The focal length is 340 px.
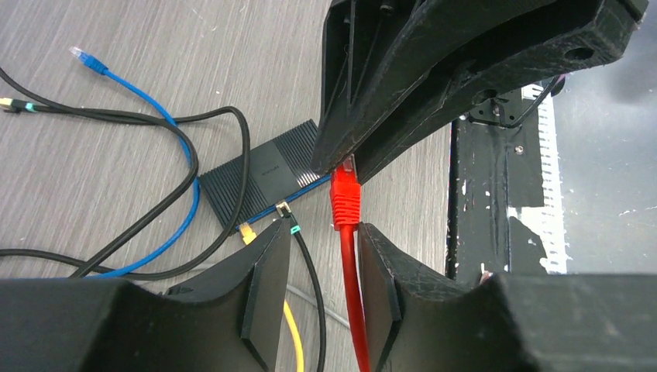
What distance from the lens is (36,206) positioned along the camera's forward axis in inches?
13.57

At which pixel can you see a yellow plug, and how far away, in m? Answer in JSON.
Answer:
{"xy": [246, 229], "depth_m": 0.340}

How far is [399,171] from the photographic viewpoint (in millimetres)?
393

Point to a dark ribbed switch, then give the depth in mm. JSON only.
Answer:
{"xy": [259, 177], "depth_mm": 349}

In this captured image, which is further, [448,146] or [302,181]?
[448,146]

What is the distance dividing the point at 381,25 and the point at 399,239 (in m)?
0.27

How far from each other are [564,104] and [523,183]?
0.14 m

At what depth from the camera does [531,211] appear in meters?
0.39

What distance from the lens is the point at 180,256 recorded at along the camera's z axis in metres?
0.34

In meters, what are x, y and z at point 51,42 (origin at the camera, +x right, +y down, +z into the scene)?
(-0.338, -0.177, 0.404)

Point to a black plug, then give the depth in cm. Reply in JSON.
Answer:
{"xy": [286, 209], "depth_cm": 34.8}

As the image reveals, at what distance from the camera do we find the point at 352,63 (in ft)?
0.46

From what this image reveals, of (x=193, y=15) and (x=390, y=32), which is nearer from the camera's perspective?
(x=390, y=32)

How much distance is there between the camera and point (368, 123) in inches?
5.40

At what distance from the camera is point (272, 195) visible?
0.34 metres

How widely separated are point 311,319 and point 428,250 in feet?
0.47

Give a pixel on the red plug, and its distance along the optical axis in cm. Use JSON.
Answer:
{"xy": [345, 198], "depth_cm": 15.5}

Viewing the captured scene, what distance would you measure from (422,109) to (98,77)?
1.372ft

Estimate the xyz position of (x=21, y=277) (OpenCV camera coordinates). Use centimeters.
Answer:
(-31.2, 9.1, 33.7)

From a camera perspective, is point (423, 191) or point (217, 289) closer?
point (217, 289)

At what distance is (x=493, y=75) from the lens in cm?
11.8

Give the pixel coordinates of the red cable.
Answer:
(352, 302)
